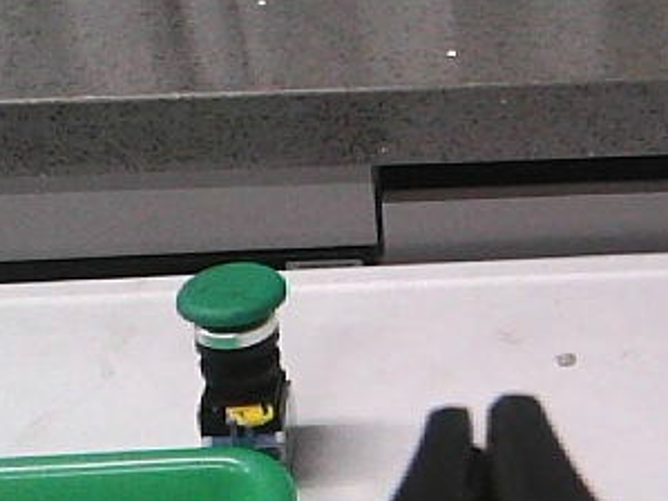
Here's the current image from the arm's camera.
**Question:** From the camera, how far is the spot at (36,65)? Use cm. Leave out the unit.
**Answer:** 58.1

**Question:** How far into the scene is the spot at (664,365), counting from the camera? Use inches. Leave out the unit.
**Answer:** 18.1

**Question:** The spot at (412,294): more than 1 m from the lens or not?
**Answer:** no

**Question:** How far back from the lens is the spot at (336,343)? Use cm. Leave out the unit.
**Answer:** 50.0

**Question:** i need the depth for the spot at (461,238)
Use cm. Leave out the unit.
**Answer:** 55.9

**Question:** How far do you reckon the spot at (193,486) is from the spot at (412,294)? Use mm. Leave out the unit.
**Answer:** 174

